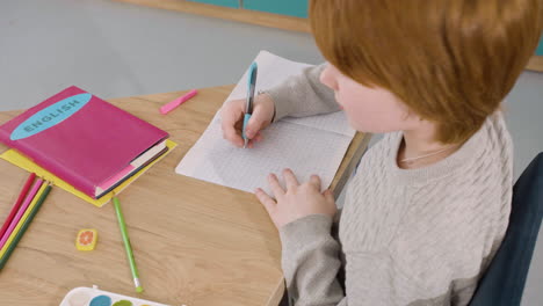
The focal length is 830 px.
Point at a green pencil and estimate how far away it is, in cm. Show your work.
Position in the image: (128, 245)
Endpoints: (115, 197), (139, 291)
Size in pixels = √((139 − 115)² + (291 − 197)²) = 97 px
Physical size ≈ 12.2 cm
Distance = focal length × physical size ÷ size in pixels = 830 × 12.2 ÷ 97 = 104.4 cm
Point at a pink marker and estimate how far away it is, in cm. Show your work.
Position in the image: (178, 102)
Endpoints: (160, 113), (196, 90)
Size in pixels = √((196 − 160)² + (113 − 90)²) = 43 px
Physical size ≈ 6.1 cm
Distance = focal length × physical size ÷ size in pixels = 830 × 6.1 ÷ 43 = 117.7 cm
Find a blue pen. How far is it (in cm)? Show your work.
Position in the image: (250, 99)
Endpoints: (244, 147), (254, 62)
Size in pixels = √((254 − 244)² + (147 − 62)²) = 86 px
Physical size ≈ 12.2 cm
Distance = focal length × physical size ÷ size in pixels = 830 × 12.2 ÷ 86 = 117.7 cm
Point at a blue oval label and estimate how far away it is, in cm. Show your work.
Position in the image: (50, 116)
Endpoints: (9, 138), (91, 94)
Size in pixels = √((91 − 9)² + (138 − 94)²) = 93 px
Physical size ≈ 12.9 cm
Distance = focal length × physical size ÷ size in pixels = 830 × 12.9 ÷ 93 = 115.1 cm
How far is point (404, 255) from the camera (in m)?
0.951
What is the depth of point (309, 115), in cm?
121.0
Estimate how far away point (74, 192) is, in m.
1.092
